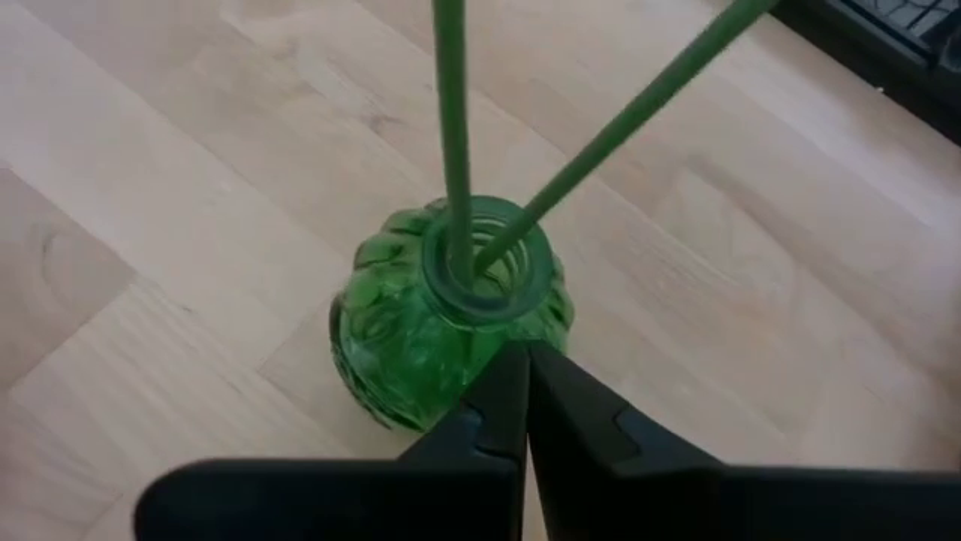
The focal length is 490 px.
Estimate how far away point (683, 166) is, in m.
0.22
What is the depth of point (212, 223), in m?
0.17
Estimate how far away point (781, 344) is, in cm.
20.0
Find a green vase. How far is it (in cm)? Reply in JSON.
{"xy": [422, 329], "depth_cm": 12.0}
